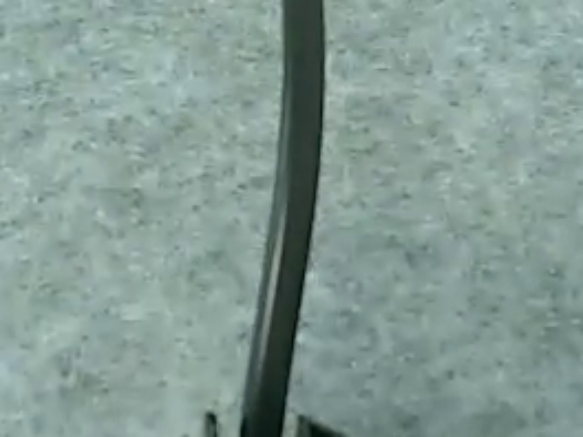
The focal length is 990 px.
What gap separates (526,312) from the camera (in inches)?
7.61

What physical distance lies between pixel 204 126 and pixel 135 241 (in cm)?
3.3

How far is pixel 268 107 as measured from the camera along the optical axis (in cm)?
23.2

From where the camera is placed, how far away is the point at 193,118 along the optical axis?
22.9cm

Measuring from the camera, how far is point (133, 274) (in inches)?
8.18

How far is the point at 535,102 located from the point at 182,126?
0.260 ft

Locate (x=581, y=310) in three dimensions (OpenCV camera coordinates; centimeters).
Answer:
(5.7, 1.8, 19.3)

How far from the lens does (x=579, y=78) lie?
0.223 m

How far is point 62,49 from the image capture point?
0.246 meters

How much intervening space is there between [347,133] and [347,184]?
0.014m

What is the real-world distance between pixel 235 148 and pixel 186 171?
0.012 meters

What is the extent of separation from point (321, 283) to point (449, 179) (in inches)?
1.39

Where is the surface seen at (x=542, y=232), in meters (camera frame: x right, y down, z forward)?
(0.051, 0.003, 0.202)

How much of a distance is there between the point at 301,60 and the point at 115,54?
109 millimetres

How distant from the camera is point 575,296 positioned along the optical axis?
0.195 meters

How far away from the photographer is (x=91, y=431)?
0.190 meters

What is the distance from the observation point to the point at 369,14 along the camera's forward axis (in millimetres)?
243

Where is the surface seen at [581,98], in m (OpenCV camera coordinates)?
(0.064, -0.026, 0.220)
